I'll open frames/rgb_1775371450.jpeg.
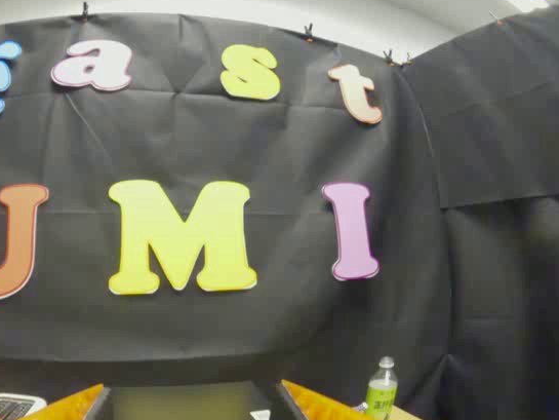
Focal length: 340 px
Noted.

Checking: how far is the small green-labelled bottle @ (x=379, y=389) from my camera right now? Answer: 20.9 inches
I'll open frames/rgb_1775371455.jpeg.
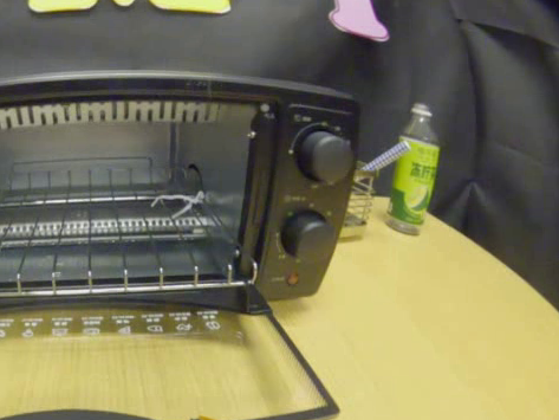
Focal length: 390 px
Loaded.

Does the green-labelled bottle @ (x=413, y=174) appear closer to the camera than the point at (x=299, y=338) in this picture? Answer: no
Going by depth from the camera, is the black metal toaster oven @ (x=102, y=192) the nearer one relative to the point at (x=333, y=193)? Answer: no
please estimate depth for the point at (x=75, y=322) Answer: 9.1 inches
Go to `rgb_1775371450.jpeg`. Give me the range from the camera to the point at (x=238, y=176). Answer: 34.9 inches
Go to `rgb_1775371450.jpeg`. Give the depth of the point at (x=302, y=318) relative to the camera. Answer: 30.6 inches
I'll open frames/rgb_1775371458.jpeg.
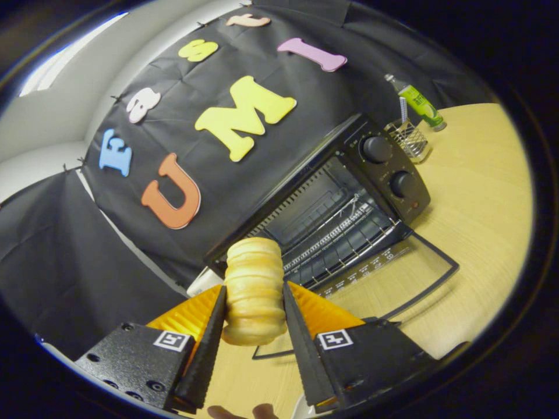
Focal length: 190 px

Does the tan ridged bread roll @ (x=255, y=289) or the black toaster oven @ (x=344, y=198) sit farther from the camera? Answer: the black toaster oven
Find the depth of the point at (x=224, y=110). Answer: 25.8 inches
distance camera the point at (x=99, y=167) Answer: 29.7 inches
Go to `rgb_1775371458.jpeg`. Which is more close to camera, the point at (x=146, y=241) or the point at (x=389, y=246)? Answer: the point at (x=389, y=246)
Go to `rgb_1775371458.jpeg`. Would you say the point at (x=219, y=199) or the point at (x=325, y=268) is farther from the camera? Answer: the point at (x=219, y=199)
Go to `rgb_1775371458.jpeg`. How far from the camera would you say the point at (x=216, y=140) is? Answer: 26.6 inches
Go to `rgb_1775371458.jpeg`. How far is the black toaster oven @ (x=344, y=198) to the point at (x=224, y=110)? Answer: 24.0 inches
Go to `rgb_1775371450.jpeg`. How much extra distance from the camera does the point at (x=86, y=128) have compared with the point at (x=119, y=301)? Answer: 4.6 inches
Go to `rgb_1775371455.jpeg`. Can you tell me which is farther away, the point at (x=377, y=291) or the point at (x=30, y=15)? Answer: the point at (x=30, y=15)
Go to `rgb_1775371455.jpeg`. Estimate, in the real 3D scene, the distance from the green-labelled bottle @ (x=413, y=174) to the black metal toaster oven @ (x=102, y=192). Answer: 15.9 inches
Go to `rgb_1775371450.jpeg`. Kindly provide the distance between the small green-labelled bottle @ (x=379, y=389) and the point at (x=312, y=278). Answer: 14.3 inches
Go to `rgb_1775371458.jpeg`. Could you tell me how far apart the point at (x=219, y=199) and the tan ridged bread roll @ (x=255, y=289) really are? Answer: 24.2 inches
